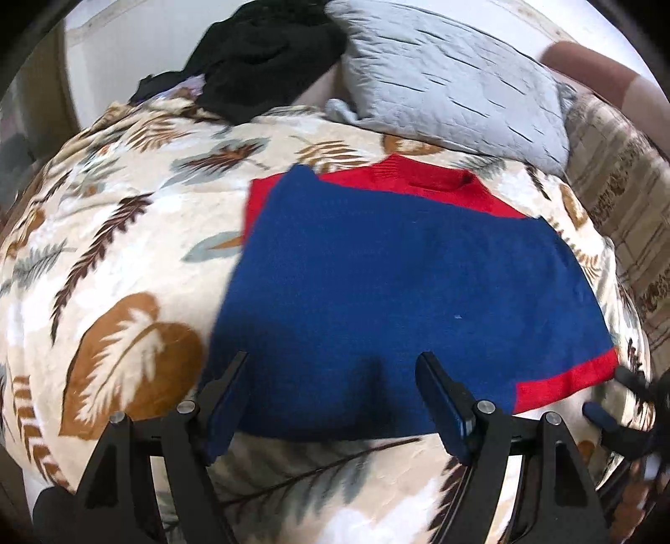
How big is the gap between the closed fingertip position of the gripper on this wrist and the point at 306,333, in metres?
0.031

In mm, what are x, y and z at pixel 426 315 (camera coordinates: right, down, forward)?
(63, 19, 168)

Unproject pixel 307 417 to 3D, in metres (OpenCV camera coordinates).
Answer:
(-0.015, 0.075, 0.134)

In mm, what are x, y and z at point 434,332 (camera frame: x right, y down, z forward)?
(67, 30, 162)

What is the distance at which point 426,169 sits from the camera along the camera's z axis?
0.278 m

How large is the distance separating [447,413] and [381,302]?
102mm

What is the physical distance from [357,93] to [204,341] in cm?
42.8

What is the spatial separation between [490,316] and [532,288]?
0.075 meters

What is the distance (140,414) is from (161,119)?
53.3 centimetres

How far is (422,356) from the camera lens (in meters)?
0.103

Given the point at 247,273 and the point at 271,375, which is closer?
the point at 271,375

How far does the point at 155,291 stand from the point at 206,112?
1.336ft

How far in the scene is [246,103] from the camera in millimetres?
378

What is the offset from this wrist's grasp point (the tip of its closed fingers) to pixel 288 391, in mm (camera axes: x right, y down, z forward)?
(-26, 26, 9)

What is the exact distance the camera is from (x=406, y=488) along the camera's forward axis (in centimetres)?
11.7

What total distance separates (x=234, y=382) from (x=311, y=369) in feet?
0.215

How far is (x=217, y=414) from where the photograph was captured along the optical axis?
0.226ft

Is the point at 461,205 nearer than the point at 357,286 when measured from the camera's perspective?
No

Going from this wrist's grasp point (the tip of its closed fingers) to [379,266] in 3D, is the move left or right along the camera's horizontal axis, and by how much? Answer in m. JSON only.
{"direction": "right", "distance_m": 0.033}

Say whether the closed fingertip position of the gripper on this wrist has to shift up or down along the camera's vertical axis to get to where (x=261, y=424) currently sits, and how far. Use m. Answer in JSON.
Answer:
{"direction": "down", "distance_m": 0.044}

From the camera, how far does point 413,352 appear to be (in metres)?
0.155

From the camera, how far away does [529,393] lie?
0.141 metres

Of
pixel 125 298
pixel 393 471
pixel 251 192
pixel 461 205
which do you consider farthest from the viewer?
pixel 461 205

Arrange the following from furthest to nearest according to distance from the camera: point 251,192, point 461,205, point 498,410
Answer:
point 461,205, point 251,192, point 498,410

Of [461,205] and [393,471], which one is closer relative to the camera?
[393,471]

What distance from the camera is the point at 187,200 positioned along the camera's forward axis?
239 mm

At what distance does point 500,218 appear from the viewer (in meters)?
0.264
